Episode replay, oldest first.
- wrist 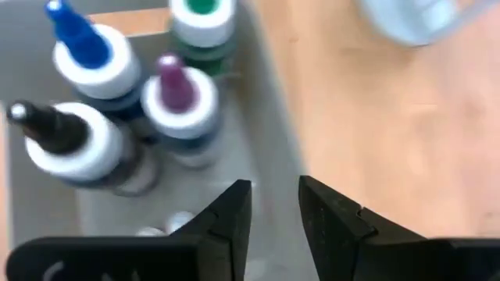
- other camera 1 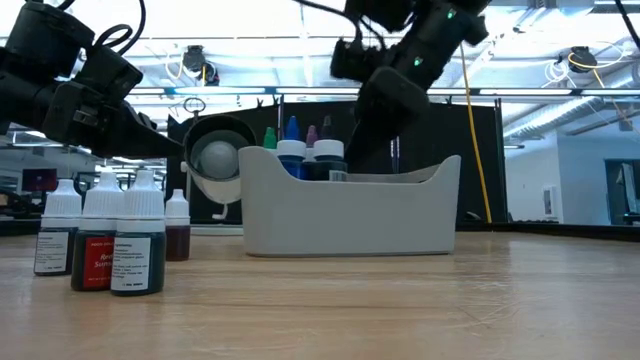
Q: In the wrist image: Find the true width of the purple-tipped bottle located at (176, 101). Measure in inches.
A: 0.4 inches
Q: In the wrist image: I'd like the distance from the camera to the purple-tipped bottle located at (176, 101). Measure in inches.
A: 3.7 inches
